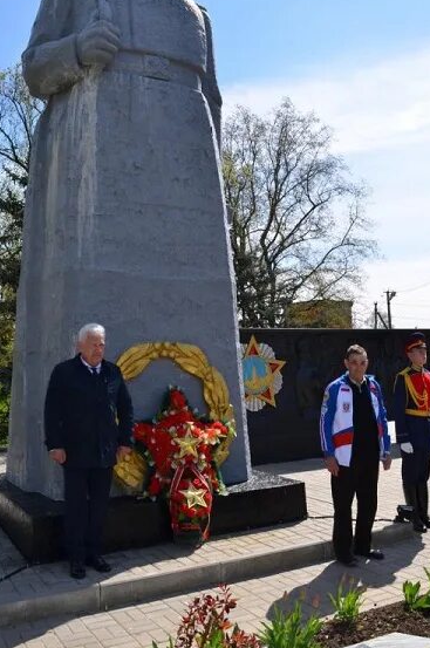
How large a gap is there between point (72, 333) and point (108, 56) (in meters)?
2.34

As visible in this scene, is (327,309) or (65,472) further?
(327,309)

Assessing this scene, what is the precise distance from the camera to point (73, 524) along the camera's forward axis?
16.4ft

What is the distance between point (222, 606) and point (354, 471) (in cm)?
244

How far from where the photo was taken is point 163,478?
222 inches

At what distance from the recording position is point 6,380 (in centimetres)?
1571

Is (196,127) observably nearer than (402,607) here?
No

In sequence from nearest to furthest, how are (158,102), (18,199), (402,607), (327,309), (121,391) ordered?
1. (402,607)
2. (121,391)
3. (158,102)
4. (18,199)
5. (327,309)

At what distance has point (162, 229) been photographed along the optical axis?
20.7 feet

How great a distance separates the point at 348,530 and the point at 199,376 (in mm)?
1806

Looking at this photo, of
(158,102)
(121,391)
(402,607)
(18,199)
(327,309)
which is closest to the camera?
(402,607)

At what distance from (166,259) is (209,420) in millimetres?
1442

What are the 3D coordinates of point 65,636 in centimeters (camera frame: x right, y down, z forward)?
(-85, 178, 420)

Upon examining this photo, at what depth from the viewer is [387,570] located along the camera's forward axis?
5.35m

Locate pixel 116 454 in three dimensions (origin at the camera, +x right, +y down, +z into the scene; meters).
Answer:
(-0.69, 0.91, 5.16)

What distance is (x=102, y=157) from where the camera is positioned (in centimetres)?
608

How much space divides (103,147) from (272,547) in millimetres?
3504

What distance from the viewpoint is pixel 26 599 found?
4.48m

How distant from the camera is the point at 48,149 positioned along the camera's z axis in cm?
669

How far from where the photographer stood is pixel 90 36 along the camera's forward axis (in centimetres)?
596

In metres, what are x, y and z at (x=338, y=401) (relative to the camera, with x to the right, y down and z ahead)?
(0.93, 0.58, 5.45)

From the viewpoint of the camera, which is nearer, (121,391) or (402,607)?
(402,607)

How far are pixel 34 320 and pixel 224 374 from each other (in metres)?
1.78
